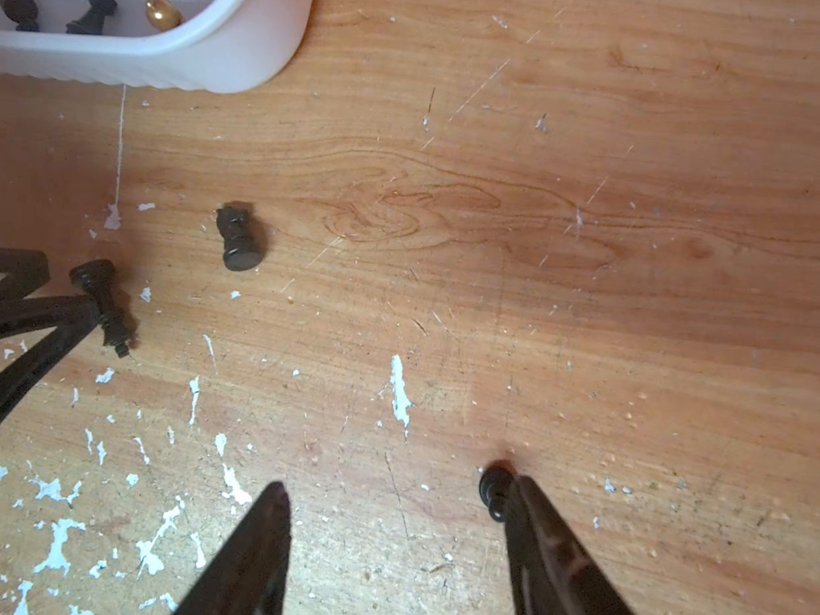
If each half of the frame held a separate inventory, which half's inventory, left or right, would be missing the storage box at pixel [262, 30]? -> right
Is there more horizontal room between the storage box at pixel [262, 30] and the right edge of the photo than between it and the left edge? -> yes
